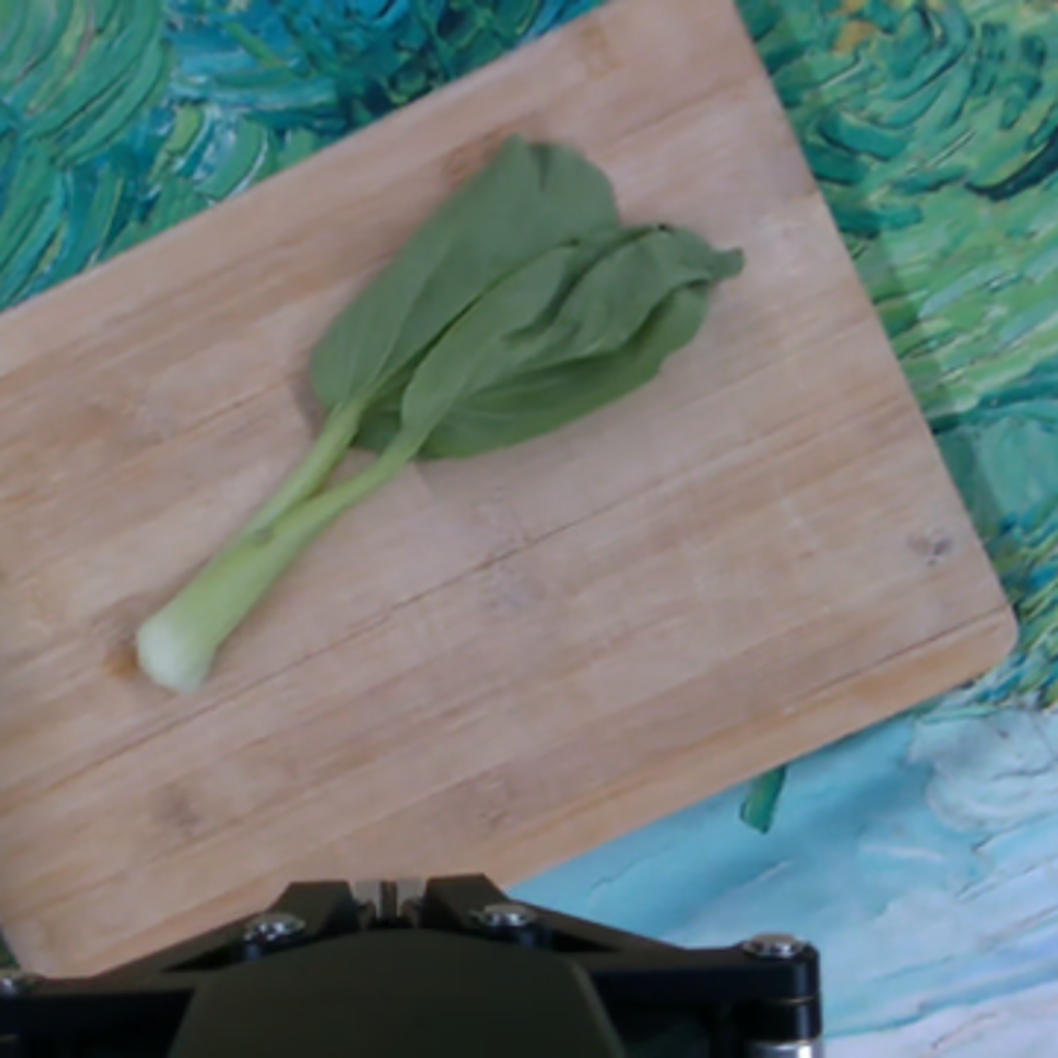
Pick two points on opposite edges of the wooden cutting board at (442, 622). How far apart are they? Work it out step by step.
Real size ~ 23.1 cm
Edges: (233, 204), (560, 859)
Apparent size = sqrt((560 - 233)**2 + (859 - 204)**2) = 732 px
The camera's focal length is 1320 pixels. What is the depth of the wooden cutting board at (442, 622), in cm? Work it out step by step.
Distance from the camera = focal length * real size / apparent size = 1320 * 23.1 / 732 = 41.7 cm
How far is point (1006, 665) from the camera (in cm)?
42.8
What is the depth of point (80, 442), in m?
0.42
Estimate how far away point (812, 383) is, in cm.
40.9
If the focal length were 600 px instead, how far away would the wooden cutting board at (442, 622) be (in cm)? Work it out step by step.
Distance from the camera = focal length * real size / apparent size = 600 * 23.1 / 732 = 18.9 cm
